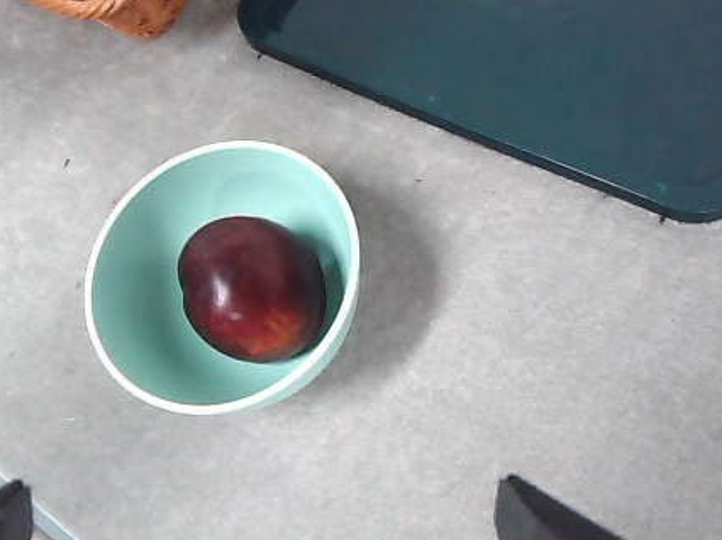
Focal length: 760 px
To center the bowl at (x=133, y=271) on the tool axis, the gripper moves 60 mm to the left and 33 mm down.
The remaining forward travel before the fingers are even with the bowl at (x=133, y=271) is 226 mm.
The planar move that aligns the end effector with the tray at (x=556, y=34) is 134 mm to the right and 67 mm up.
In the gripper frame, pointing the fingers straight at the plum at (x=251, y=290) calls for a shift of 6 mm to the left and 26 mm down.
